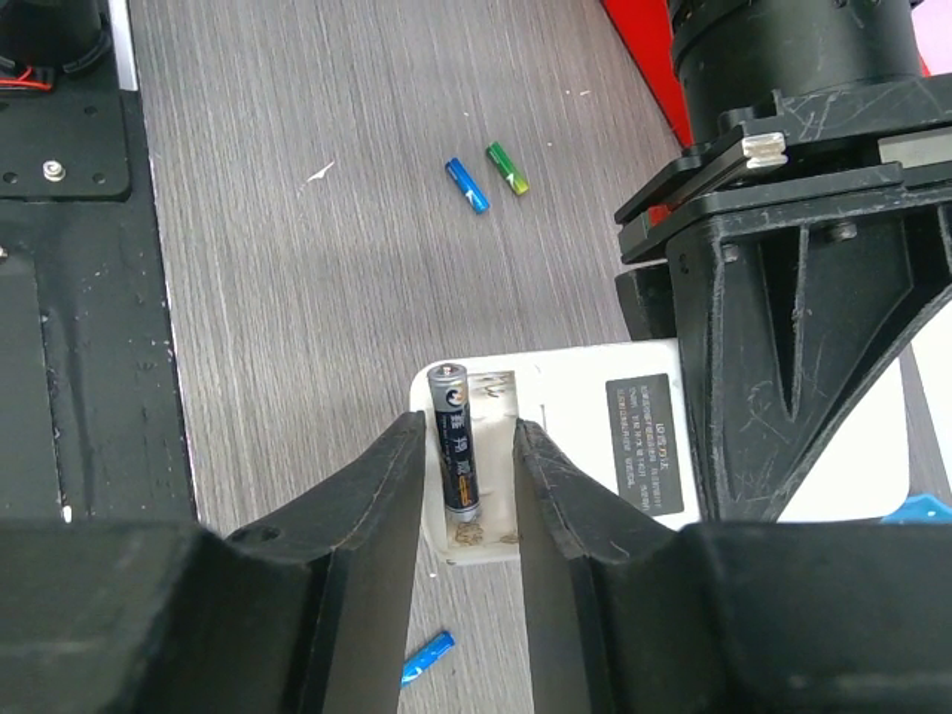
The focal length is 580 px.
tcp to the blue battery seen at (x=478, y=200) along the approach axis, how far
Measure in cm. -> Estimated 27 cm.
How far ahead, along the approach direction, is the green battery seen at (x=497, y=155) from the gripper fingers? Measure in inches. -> 12 in in the pointing direction.
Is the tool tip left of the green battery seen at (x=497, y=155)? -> yes
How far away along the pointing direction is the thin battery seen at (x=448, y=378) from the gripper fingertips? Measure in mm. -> The thin battery seen at (x=448, y=378) is 5 mm ahead.
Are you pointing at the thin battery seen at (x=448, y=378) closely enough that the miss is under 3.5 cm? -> yes
